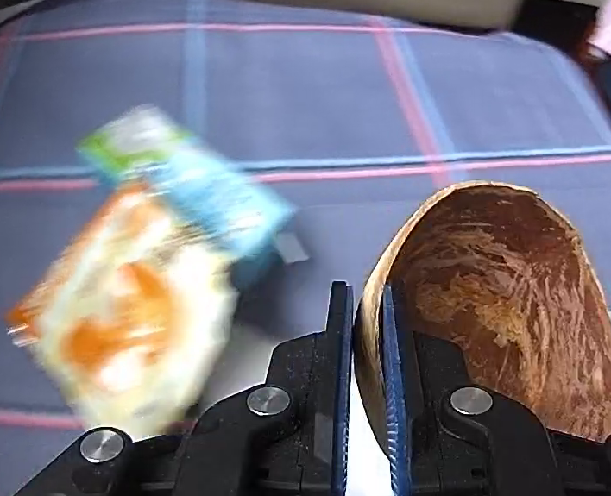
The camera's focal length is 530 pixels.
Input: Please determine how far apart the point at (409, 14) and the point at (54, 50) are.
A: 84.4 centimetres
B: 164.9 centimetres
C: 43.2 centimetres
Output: A
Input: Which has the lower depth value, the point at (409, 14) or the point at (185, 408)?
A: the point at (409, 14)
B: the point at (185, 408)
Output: B
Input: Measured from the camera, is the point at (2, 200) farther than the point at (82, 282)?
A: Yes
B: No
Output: A
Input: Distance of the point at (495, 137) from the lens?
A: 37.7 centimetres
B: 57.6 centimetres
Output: A
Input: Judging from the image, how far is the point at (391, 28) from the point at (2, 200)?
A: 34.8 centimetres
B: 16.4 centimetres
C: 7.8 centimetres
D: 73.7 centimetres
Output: A
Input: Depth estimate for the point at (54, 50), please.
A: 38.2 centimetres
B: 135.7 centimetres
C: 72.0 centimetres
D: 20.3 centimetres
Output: A
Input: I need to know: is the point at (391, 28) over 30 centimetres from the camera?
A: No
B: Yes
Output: B
